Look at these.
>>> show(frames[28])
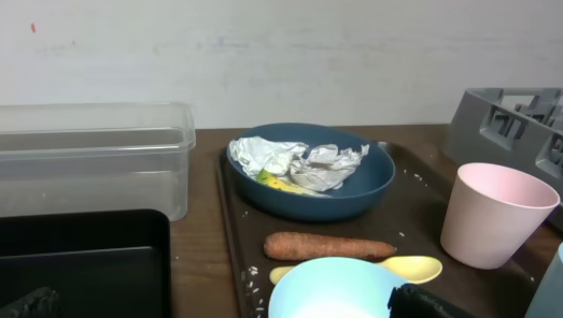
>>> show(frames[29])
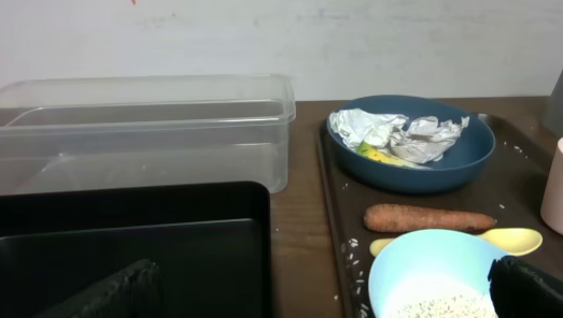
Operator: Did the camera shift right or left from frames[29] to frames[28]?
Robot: right
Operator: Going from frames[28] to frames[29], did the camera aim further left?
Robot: yes
